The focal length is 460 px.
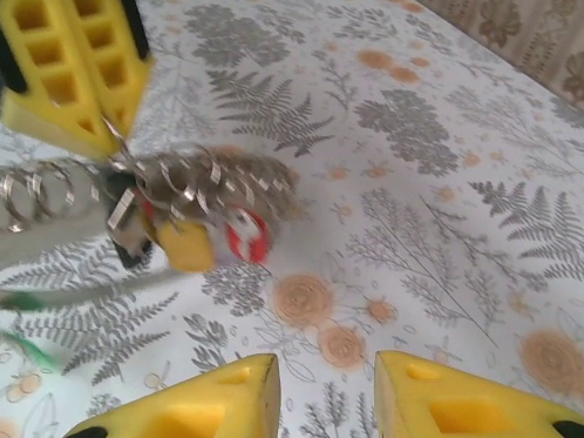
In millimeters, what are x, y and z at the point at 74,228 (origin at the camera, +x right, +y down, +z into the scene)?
(-83, 3, 181)

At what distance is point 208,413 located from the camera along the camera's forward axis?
0.239ft

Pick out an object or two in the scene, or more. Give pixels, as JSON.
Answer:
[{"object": "keyring", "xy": [184, 177]}, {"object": "red-headed key", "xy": [246, 236]}]

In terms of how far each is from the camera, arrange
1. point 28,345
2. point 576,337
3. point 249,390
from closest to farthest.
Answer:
1. point 249,390
2. point 28,345
3. point 576,337

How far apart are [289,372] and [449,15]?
0.571 meters

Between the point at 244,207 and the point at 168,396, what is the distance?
0.133 m

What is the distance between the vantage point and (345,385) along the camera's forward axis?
281mm

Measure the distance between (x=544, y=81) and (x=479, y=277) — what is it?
13.69 inches

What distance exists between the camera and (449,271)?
338 millimetres

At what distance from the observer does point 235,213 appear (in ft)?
0.669

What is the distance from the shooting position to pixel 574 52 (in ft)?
1.638

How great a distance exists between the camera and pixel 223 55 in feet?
1.653

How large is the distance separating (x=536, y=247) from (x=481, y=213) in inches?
1.99

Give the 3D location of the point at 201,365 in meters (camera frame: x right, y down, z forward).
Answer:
(-0.054, 0.088, 0.285)

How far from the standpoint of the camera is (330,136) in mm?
427

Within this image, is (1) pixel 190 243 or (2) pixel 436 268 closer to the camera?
(1) pixel 190 243

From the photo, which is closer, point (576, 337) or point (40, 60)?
point (40, 60)

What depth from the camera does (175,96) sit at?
451 millimetres
